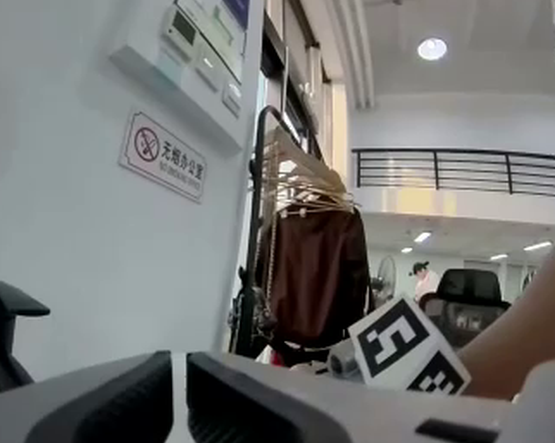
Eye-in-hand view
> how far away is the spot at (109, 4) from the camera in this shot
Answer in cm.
Estimated at 30.4 cm.
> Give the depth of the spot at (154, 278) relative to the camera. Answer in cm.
Somewhere near 45.5 cm.
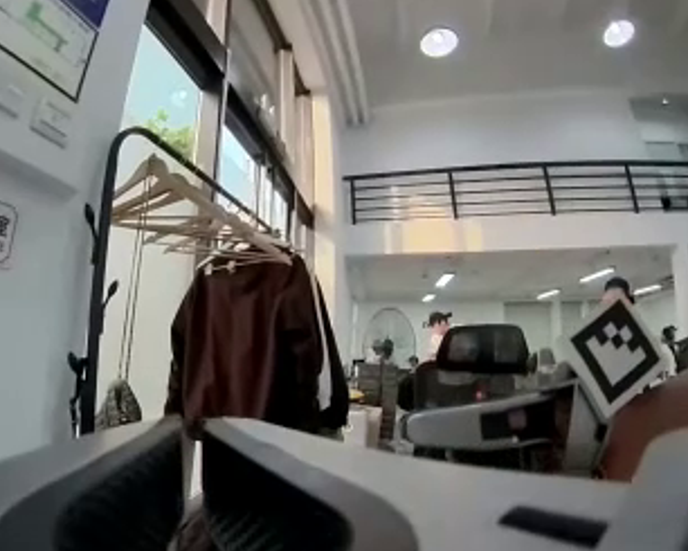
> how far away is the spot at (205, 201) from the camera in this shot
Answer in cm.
Estimated at 78.3 cm.
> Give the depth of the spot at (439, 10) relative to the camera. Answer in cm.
Somewhere near 446.5 cm.
